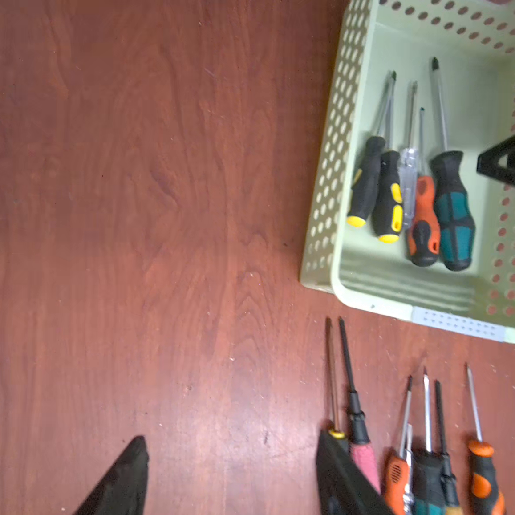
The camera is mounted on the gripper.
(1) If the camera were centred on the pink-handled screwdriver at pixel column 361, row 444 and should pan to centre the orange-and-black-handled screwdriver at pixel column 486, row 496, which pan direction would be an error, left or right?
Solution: left
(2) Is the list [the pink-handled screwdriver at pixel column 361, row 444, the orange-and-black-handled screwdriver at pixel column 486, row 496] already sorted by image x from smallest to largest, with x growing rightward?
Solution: yes
